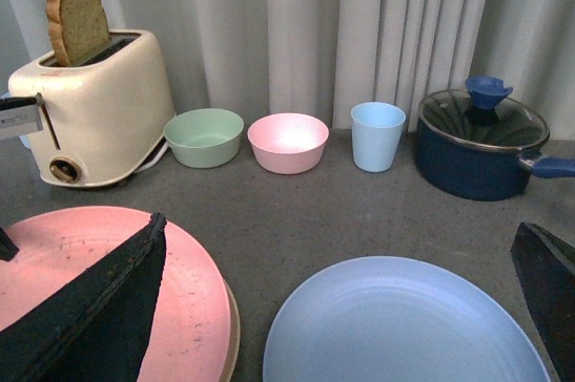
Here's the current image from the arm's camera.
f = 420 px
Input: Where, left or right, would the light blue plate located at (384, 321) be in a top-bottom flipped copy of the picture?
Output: Right.
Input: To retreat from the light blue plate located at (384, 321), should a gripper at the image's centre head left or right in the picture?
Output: Left.
